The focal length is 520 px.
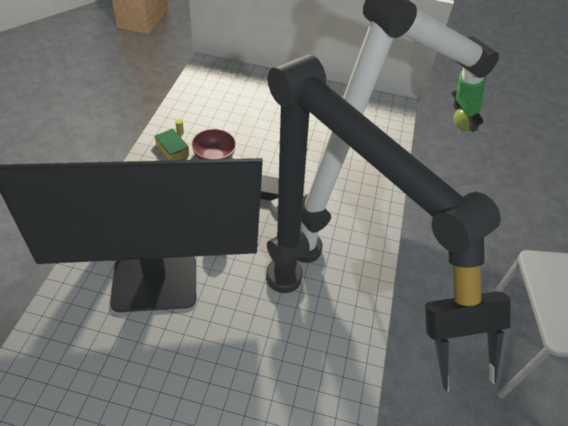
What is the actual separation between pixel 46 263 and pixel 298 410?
70.6 cm

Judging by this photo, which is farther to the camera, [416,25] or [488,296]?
[416,25]

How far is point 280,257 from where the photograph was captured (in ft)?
4.233

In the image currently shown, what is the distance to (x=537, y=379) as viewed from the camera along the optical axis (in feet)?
7.197

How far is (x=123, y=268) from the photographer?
1410 mm

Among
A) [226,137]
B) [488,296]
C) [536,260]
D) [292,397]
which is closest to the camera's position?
[488,296]

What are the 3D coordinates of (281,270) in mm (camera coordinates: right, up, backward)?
(-7, -152, -1365)

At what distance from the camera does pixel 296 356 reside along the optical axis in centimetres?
129.5

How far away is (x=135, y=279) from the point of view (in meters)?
1.392

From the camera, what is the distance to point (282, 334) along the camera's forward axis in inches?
52.40

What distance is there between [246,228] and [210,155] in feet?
1.791

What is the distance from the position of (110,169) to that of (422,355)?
1.659 m

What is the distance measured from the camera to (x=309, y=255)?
145.6cm

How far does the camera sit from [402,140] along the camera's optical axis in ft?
6.082

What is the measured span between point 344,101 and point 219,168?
12.24 inches

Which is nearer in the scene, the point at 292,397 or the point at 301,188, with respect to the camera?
the point at 301,188

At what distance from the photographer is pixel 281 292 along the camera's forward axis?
140.5 centimetres

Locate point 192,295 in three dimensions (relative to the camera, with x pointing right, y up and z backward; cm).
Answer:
(-24.3, -21.9, -137.3)

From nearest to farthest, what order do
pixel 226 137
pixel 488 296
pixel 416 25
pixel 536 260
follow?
pixel 488 296
pixel 416 25
pixel 226 137
pixel 536 260

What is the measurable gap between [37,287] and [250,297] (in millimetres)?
1348

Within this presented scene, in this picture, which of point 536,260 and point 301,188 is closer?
point 301,188

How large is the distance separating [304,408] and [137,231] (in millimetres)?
570

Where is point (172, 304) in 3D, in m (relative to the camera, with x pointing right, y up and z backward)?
(-0.289, -0.239, -1.351)
